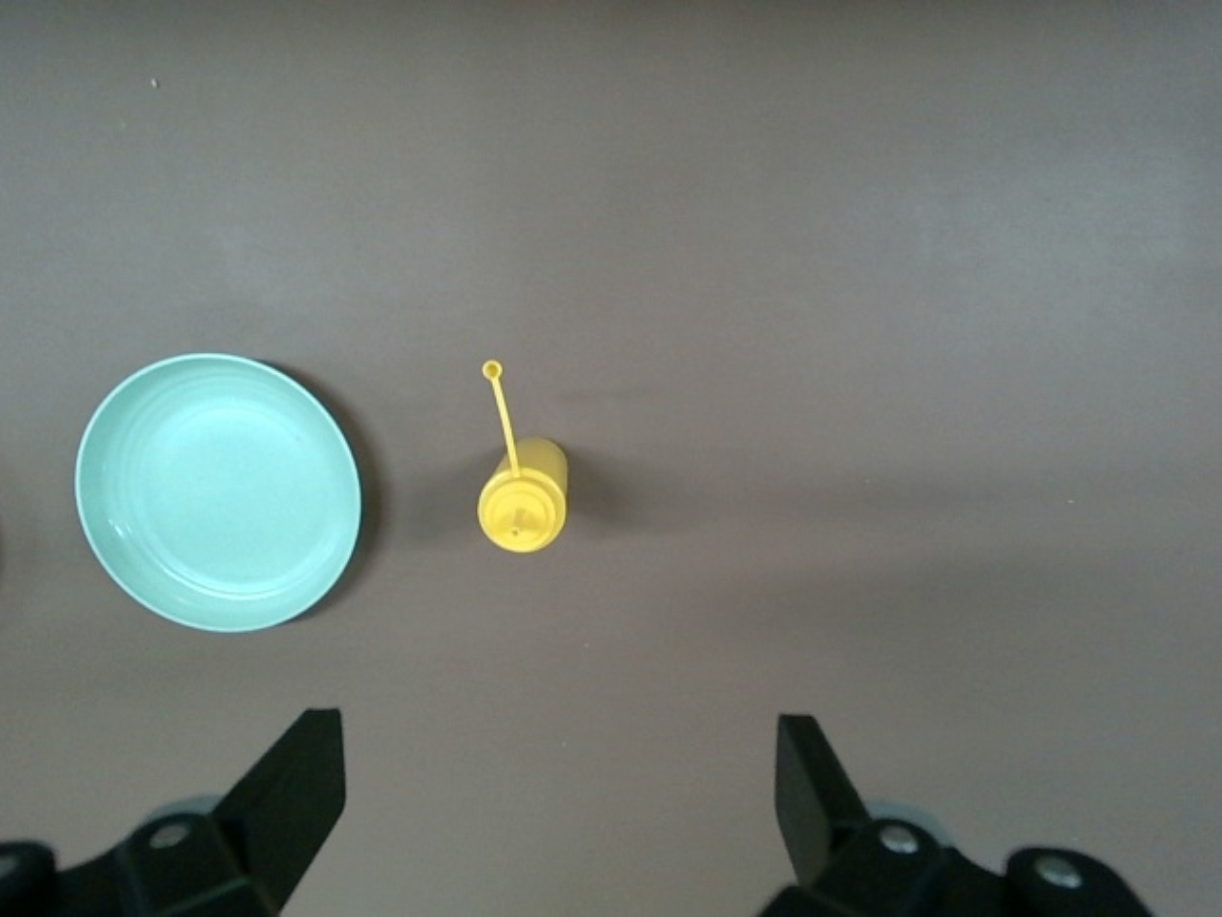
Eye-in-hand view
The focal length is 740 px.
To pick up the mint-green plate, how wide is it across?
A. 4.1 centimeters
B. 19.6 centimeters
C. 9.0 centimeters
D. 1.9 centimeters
B. 19.6 centimeters
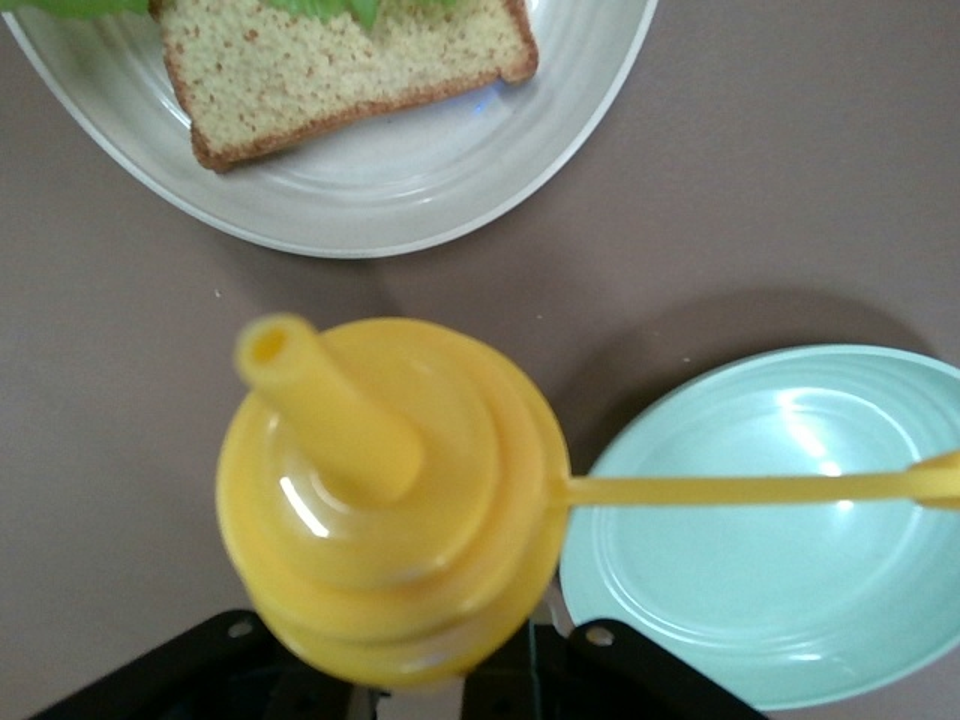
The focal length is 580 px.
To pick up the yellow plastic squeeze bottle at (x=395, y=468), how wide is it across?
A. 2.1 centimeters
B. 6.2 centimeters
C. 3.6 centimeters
B. 6.2 centimeters
